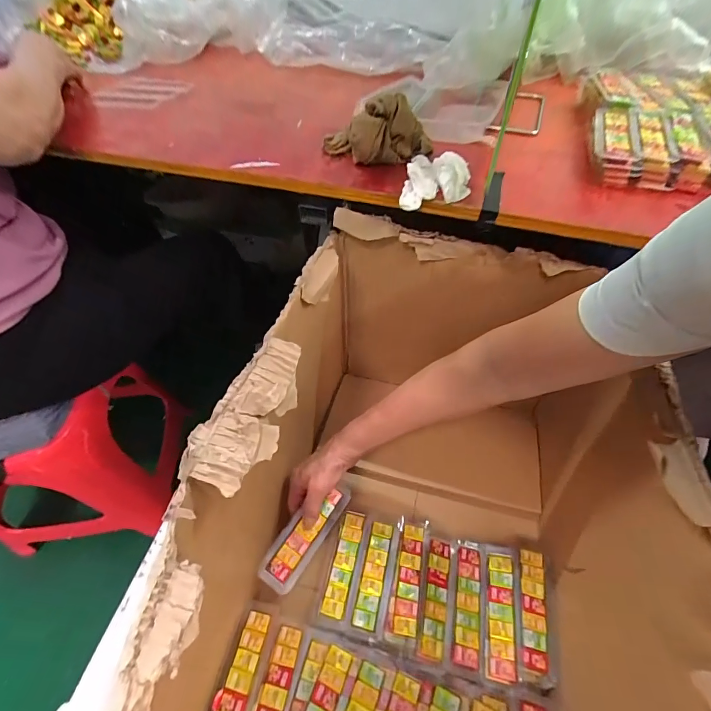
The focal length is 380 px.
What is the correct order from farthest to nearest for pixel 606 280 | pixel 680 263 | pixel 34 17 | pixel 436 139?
pixel 34 17
pixel 436 139
pixel 606 280
pixel 680 263

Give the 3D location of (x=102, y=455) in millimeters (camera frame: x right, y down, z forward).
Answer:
(-439, 173, 655)

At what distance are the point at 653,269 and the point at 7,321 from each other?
687mm

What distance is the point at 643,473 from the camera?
0.340m

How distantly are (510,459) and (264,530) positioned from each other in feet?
1.180

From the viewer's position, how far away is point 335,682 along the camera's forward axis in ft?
1.307

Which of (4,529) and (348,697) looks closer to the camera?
(348,697)

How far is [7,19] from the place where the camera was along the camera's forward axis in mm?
732

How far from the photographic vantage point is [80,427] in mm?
619

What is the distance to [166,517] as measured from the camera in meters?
0.258

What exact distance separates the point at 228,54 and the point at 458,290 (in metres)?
0.660

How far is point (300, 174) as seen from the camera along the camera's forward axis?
452 millimetres

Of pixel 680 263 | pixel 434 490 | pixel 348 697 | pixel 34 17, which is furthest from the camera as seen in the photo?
pixel 34 17

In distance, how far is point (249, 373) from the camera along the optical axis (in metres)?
0.335

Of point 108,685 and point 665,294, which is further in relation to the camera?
point 665,294

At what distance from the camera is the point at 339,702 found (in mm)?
394

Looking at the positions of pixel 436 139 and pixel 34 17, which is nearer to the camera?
pixel 436 139

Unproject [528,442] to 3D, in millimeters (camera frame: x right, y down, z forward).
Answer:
(254, 128, 555)

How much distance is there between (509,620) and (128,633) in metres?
0.393

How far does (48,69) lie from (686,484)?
0.858 metres

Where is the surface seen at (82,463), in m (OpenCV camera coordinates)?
(-0.455, 0.181, 0.630)

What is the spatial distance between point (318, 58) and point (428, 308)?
518 millimetres

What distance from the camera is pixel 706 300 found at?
22.6 centimetres
